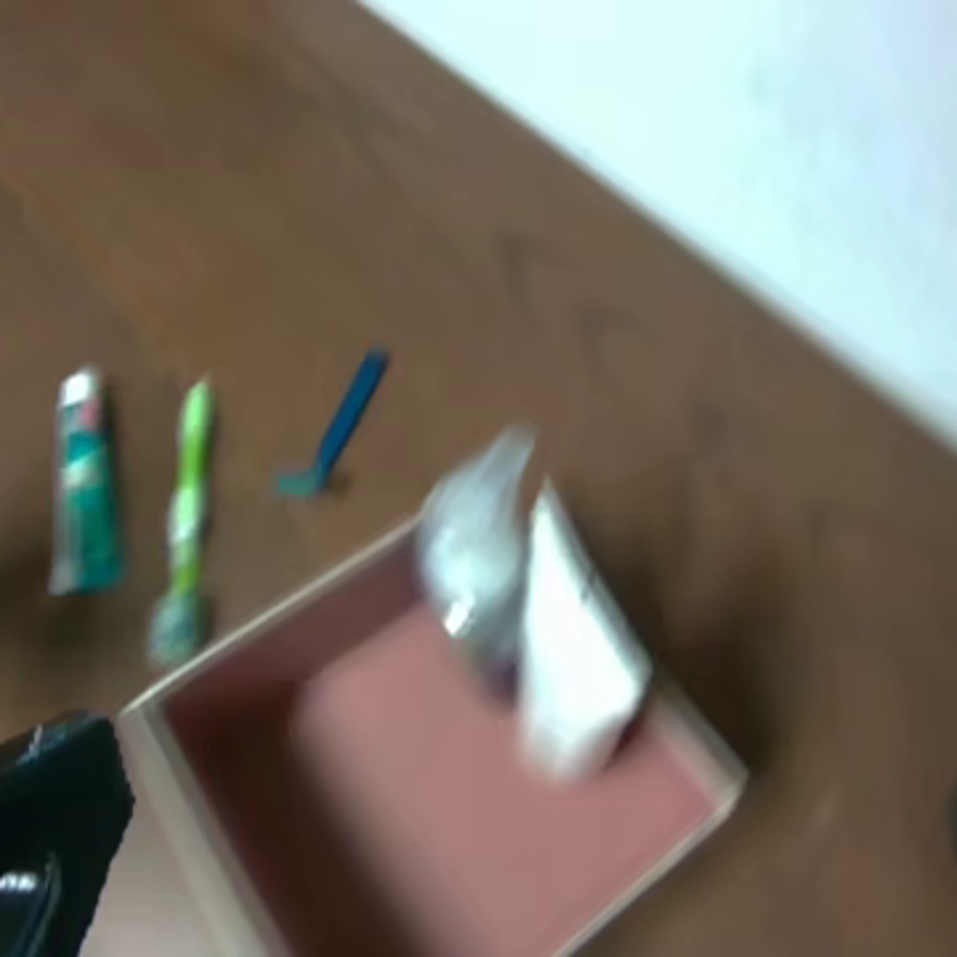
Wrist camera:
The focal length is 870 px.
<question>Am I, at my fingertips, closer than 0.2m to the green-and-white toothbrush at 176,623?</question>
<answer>No.</answer>
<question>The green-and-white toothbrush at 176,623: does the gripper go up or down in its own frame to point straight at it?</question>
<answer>Down.</answer>
